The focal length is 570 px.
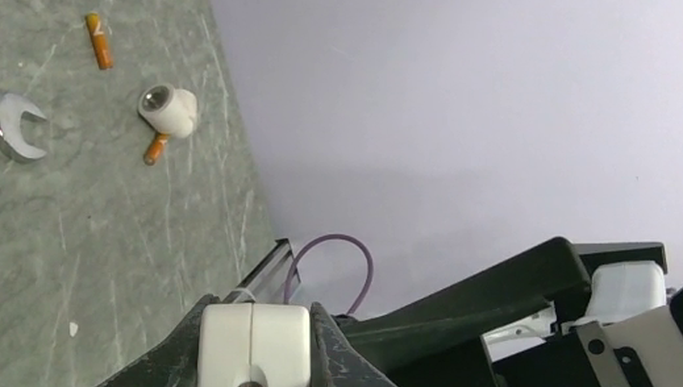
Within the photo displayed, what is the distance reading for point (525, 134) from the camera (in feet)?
2.402

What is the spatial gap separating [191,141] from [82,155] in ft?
0.613

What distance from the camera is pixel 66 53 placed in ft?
1.392

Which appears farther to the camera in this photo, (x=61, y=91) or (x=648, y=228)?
(x=648, y=228)

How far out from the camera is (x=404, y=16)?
72.5 centimetres

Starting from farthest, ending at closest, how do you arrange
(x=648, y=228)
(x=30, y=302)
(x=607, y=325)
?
(x=648, y=228) → (x=30, y=302) → (x=607, y=325)

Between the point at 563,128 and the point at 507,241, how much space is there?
0.157 meters

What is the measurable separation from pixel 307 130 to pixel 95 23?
1.166 ft

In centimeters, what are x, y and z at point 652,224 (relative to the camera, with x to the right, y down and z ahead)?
(38.2, 4.0, 73.5)

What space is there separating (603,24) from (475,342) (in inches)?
23.02

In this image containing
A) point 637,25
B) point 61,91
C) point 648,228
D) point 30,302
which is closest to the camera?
point 30,302

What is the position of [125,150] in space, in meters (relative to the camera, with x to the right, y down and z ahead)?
(-0.184, -0.036, 0.474)

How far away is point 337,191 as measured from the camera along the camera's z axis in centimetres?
78.9

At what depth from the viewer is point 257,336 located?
10.4 centimetres

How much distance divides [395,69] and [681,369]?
1.888 ft

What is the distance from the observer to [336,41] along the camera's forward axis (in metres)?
0.745

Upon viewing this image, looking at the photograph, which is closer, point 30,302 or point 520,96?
point 30,302

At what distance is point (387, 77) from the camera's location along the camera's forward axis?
0.743 m

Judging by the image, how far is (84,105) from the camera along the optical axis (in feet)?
1.416

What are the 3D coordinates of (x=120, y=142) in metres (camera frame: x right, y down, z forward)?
(-0.186, -0.043, 0.468)

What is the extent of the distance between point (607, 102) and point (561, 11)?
11.9 cm

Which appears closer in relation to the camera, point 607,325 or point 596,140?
point 607,325

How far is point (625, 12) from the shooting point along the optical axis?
0.685 meters
